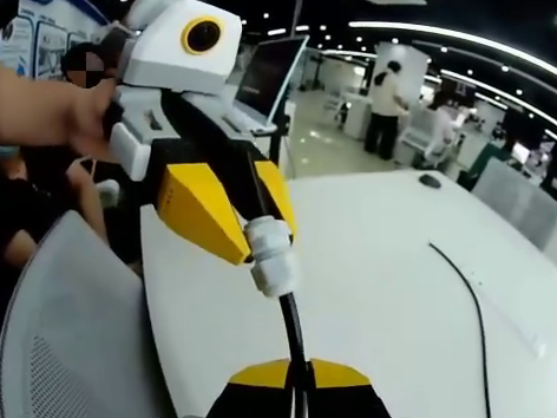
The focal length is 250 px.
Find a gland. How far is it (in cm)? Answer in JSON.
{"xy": [270, 255], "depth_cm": 9.7}
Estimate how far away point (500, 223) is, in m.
0.727
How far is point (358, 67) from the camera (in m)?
4.569
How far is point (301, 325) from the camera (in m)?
0.329
